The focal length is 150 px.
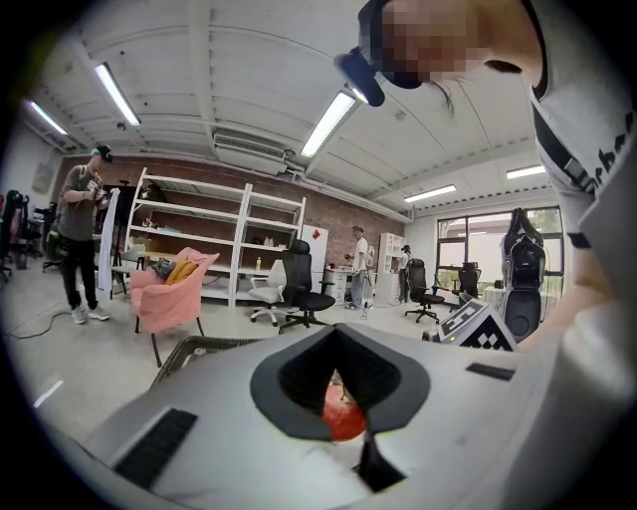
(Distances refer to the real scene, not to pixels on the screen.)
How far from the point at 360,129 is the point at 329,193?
1519 millimetres

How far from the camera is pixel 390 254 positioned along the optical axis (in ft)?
12.097

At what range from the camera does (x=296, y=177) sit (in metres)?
2.705

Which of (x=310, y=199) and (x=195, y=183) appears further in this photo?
(x=310, y=199)

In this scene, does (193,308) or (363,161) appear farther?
(363,161)

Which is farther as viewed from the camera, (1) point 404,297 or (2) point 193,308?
(1) point 404,297

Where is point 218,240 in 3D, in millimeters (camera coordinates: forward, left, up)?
(1856, 1567, 157)

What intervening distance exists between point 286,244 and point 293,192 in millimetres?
1070

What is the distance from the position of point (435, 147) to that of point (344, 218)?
226.0 centimetres

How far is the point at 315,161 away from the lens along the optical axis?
2.311 meters

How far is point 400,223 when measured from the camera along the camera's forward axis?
4.365m

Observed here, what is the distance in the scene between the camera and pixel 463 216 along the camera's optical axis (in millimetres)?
3010

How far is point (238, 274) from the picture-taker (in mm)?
2206

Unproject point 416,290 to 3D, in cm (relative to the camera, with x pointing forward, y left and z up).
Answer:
(228.7, -150.9, -66.4)

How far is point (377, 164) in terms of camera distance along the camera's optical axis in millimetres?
2402

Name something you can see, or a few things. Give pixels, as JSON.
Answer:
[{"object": "apple", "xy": [343, 417]}]

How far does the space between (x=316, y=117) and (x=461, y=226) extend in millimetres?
4088

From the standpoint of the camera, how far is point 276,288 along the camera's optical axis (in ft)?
6.489
